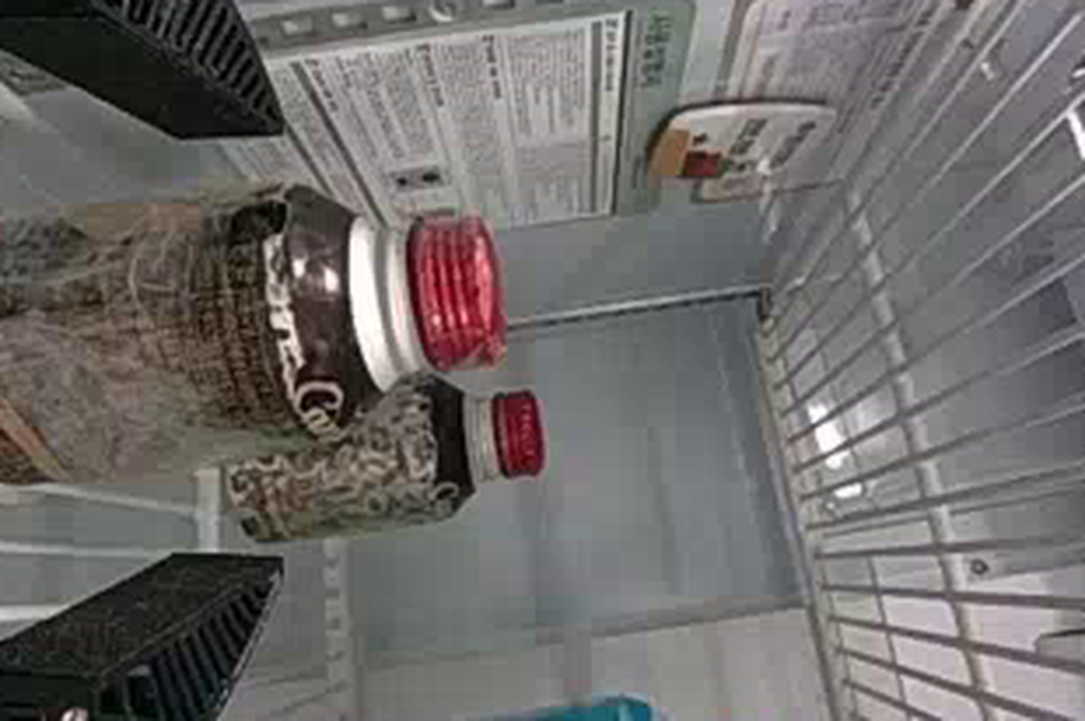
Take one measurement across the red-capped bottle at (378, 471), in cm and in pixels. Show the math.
Actual size: about 12.9 cm
Endpoints: (248, 532), (535, 400)
Size in the image = sqrt((535 - 248)^2 + (532 - 400)^2) = 316 px
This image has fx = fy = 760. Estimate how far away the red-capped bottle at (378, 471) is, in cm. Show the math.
Distance from the camera = focal length * actual size / size in the image = 760 * 12.9 / 316 = 31.0 cm
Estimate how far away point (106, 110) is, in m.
0.233
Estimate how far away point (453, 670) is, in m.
0.439
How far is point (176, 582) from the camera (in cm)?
14.7
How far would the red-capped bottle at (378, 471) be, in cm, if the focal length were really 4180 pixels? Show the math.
Distance from the camera = focal length * actual size / size in the image = 4180 * 12.9 / 316 = 170.6 cm
